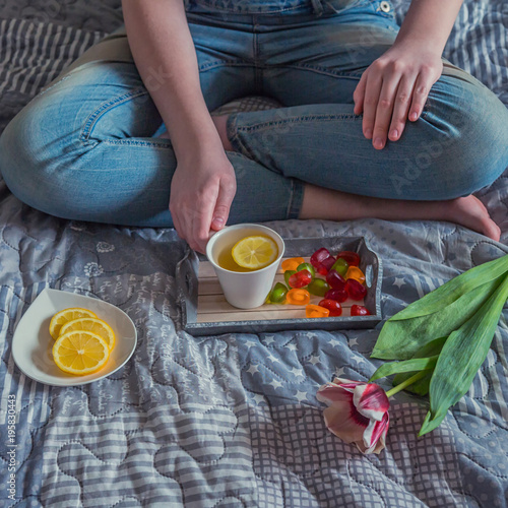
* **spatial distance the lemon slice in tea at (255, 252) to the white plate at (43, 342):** 26.3 centimetres
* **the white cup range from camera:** 94.7 centimetres
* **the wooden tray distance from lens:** 99.2 centimetres
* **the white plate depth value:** 96.4 centimetres
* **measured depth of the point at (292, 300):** 100.5 centimetres
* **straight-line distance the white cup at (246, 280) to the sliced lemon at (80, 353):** 19.9 centimetres
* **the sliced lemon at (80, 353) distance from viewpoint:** 93.0 centimetres
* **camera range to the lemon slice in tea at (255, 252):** 96.2 centimetres
